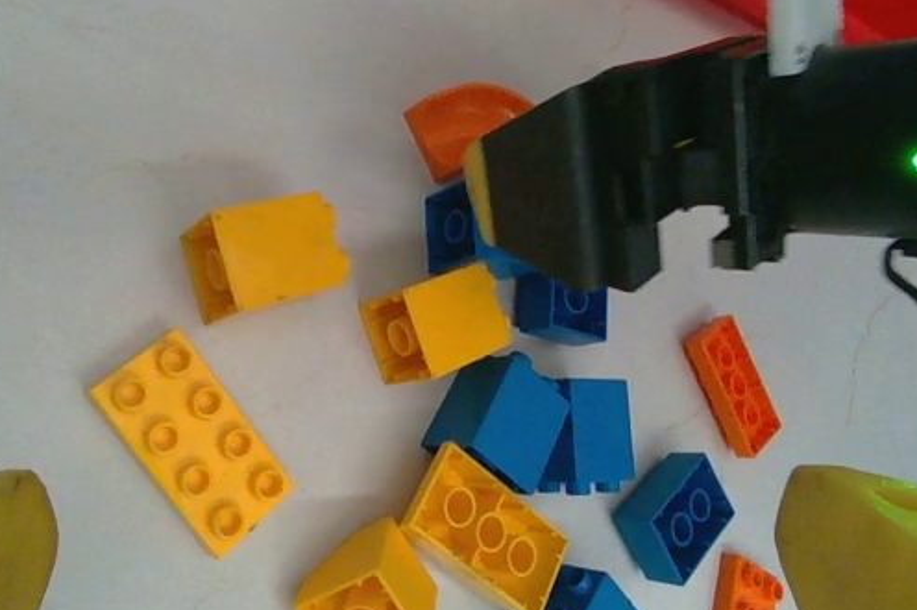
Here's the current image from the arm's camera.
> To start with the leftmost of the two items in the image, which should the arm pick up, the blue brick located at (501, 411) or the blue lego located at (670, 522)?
The blue brick.
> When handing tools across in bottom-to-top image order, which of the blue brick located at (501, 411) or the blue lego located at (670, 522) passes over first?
The blue lego.
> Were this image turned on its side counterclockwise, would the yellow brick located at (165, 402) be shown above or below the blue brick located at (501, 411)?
Below.
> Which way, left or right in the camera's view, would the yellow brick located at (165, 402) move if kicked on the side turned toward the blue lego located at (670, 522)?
Left.
